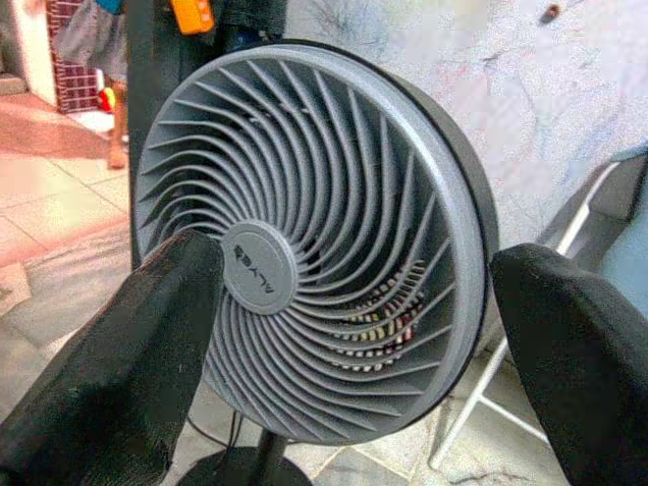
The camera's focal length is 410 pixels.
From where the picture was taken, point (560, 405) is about 7.7 centimetres away.
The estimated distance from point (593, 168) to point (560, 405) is 103.8 centimetres.
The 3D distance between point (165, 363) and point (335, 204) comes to 16.9 centimetres.
